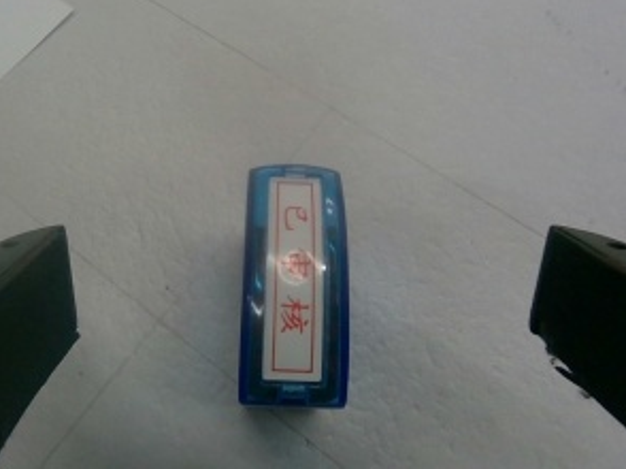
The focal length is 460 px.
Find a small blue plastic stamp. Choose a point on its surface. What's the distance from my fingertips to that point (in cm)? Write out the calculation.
Where the fingertips would meet: at (295, 239), depth ≈ 11.2 cm
Small blue plastic stamp: at (292, 372), depth ≈ 8.0 cm
Ahead = object depth - fingertip depth = 8.0 - 11.2 = -3.2 cm
Right of the fingertips ≈ -0.3 cm
Down from the fingertips ≈ 2.1 cm
Total distance = sqrt(ahead^2 + right^2 + down^2) = sqrt((-3.2)^2 + (-0.3)^2 + 2.1^2) = 3.8 cm
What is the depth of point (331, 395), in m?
0.080
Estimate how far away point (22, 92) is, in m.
0.168
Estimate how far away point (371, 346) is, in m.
0.134
